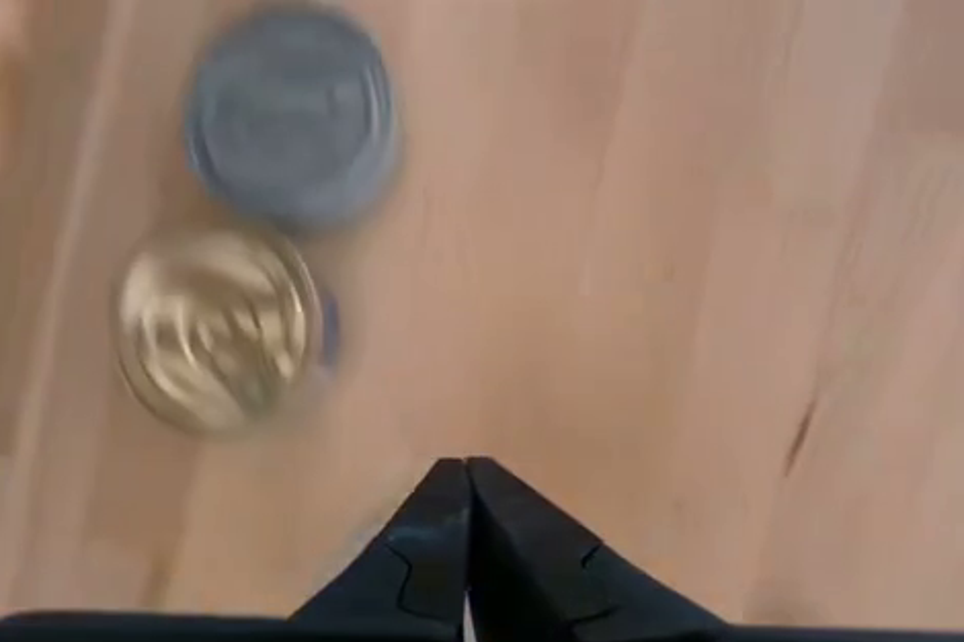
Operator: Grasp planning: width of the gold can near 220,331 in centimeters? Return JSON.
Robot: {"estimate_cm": 7.9}
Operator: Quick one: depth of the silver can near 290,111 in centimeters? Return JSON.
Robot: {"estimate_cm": 25.9}
